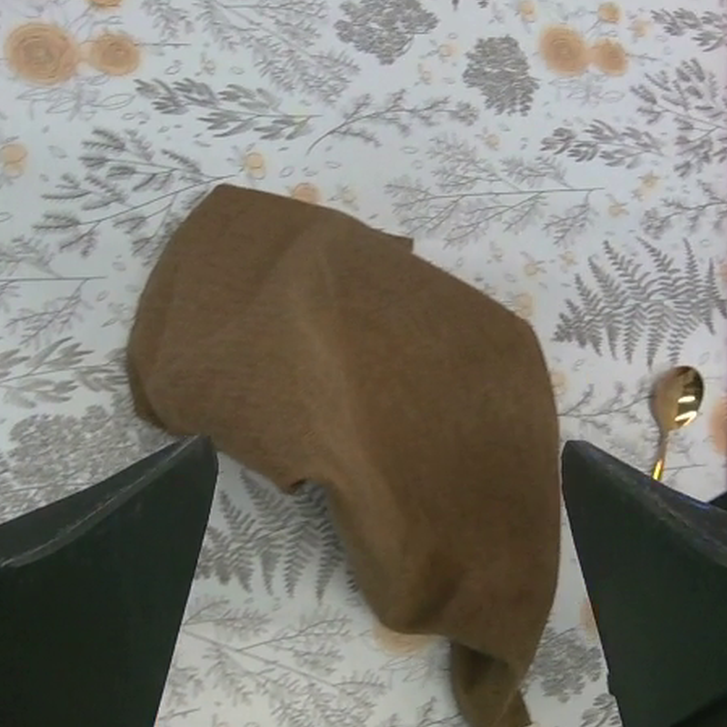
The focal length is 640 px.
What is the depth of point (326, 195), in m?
0.41
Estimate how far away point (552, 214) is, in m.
0.46
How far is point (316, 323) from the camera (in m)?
0.32
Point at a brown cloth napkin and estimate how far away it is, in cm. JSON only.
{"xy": [295, 334], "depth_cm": 28.3}
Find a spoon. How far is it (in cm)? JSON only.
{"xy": [675, 402], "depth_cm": 44.8}
